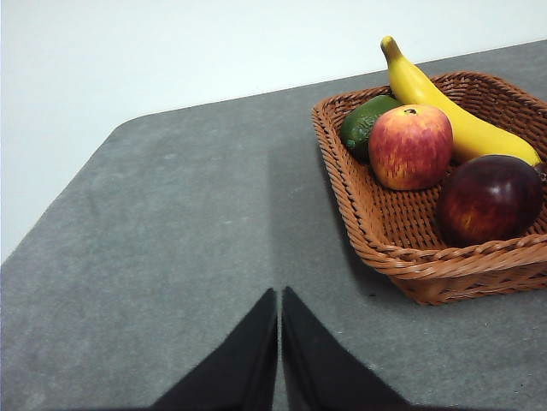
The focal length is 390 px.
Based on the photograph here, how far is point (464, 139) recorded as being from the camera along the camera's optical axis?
33.8cm

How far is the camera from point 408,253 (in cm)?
20.8

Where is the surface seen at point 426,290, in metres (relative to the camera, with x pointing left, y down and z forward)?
(-0.087, 0.050, 0.231)

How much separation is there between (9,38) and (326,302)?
68.3cm

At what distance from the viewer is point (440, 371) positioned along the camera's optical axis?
0.22 metres

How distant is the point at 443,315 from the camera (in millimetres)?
246

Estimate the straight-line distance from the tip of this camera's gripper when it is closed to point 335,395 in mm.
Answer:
55

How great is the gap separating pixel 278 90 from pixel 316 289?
0.50 m

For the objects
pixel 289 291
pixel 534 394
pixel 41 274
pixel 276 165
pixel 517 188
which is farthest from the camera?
pixel 276 165

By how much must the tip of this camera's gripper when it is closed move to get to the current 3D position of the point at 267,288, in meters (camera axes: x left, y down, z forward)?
(0.010, 0.033, 0.168)

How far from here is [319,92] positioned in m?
0.66

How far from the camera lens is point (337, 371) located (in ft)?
0.25

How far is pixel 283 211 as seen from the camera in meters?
0.37

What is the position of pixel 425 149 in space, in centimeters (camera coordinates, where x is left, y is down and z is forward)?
(-11.5, -4.5, 30.9)

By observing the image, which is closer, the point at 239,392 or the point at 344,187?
the point at 239,392

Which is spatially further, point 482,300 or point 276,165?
point 276,165

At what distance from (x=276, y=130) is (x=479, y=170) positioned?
0.34 metres

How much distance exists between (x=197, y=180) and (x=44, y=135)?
1.438ft

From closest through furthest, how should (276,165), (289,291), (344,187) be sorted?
(289,291), (344,187), (276,165)

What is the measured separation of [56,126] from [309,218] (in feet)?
1.91

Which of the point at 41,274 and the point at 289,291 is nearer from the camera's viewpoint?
the point at 289,291

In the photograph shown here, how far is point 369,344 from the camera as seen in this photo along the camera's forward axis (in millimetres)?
237

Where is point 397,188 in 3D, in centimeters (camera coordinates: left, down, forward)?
(-10.3, -1.5, 34.1)

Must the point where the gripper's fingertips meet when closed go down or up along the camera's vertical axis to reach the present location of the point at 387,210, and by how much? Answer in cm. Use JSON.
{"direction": "up", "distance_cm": 2.6}

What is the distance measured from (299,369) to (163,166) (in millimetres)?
457

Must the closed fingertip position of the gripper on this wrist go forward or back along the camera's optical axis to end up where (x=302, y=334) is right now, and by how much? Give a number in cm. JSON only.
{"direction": "back", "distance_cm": 3.2}

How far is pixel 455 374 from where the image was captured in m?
0.21
